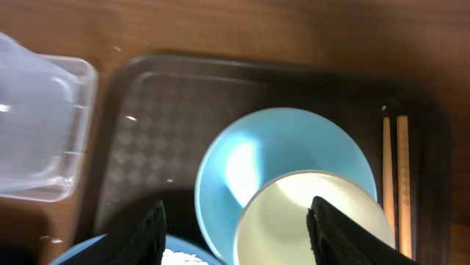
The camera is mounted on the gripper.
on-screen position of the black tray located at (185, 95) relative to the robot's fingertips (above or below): above
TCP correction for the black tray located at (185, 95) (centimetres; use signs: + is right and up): -4.7, 0.8
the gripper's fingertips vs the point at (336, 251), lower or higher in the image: higher
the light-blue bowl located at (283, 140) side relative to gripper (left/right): right
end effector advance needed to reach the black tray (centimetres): 15.0
